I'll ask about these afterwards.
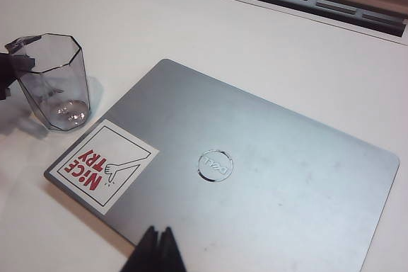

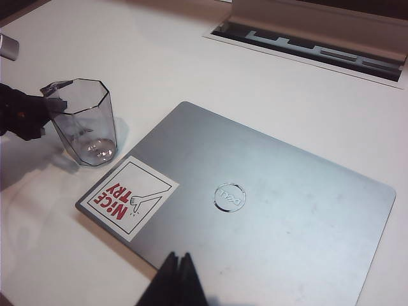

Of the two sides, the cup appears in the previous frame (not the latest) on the left.
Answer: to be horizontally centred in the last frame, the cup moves right.
